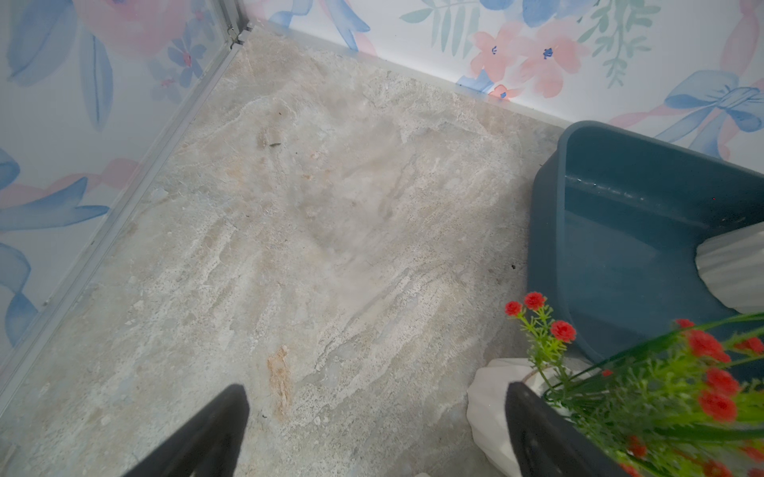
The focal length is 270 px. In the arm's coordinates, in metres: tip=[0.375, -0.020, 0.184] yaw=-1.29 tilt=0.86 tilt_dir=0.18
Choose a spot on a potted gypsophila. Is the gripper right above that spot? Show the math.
Potted gypsophila: pixel (659, 404)
Spot straight below the gripper: (355, 372)
Error right in the picture ≈ 0.127 m
Error up in the picture ≈ -0.006 m
Picture right, in the arm's axes = (cos(yaw), sin(yaw)) = (cos(-1.29), sin(-1.29)) = (0.277, -0.961)
Picture up, in the arm's axes = (-sin(yaw), cos(yaw)) = (0.961, 0.277)
Move = error right × picture right + error up × picture up = 0.127 × (0.277, -0.961) + (-0.006) × (0.961, 0.277) = (0.029, -0.124) m
Target = tip + move = (0.375, -0.020) + (0.029, -0.124) = (0.404, -0.144) m
Length of the move = √(0.029² + (-0.124)²) = 0.127 m
Lined up (within 0.02 m)? 0.127 ≥ 0.02, so no
